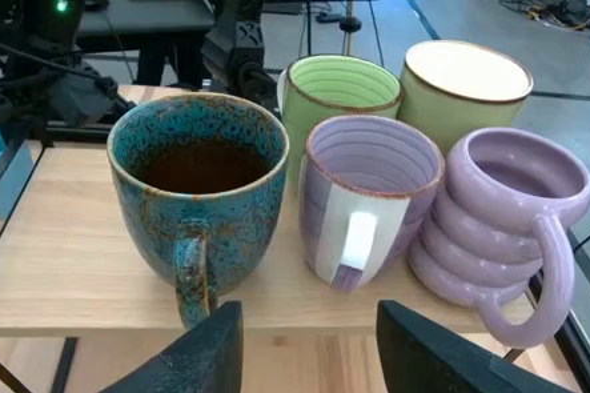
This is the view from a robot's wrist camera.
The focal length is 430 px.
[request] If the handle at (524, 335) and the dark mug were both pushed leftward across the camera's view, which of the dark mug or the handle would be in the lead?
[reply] The dark mug
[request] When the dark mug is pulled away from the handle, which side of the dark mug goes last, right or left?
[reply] Right
